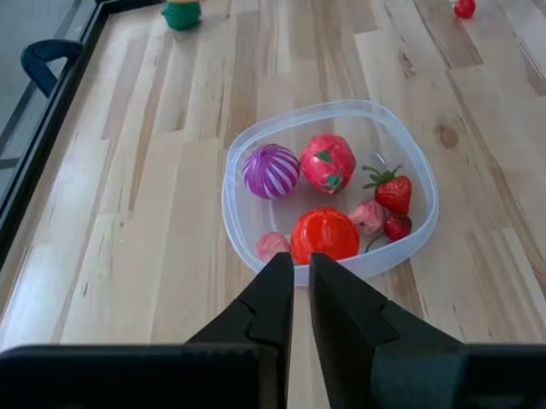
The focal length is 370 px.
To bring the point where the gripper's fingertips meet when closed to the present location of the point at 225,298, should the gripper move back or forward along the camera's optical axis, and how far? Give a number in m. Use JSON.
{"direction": "forward", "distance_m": 0.209}

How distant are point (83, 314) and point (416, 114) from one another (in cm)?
38.9

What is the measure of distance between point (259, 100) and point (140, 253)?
231mm

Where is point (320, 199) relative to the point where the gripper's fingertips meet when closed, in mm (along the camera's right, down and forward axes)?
(35, -25, 247)

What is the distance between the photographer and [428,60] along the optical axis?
0.441 m

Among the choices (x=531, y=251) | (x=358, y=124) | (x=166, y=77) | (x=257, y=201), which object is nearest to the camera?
(x=531, y=251)

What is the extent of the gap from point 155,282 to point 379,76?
0.341 meters

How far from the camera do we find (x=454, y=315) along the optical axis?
275 millimetres

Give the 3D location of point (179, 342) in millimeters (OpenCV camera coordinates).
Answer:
(-77, 114, 301)

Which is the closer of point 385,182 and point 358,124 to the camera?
point 385,182

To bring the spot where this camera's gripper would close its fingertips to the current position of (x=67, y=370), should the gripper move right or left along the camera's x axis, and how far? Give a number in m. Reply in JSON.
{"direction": "left", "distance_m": 0.030}

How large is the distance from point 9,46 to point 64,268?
10.267 feet

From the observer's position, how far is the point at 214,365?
0.035m

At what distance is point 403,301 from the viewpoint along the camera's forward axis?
28.7cm

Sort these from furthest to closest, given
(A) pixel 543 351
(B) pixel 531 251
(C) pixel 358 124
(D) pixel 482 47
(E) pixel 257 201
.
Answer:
1. (D) pixel 482 47
2. (C) pixel 358 124
3. (E) pixel 257 201
4. (B) pixel 531 251
5. (A) pixel 543 351

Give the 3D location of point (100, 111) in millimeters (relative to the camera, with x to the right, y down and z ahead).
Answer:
(-238, -128, 508)

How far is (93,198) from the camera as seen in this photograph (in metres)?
0.416

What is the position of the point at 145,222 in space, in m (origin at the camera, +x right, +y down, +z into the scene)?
(-0.133, 0.018, 0.383)

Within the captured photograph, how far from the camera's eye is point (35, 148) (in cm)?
46.1

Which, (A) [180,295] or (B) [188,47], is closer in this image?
(A) [180,295]

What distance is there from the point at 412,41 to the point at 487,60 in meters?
0.093

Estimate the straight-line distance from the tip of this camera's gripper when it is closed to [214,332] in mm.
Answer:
52

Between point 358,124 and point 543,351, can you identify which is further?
point 358,124

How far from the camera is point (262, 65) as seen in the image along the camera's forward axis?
1.633ft

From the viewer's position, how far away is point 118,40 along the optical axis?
616mm

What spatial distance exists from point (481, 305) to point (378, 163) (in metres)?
0.159

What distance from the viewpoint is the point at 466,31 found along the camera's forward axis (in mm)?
459
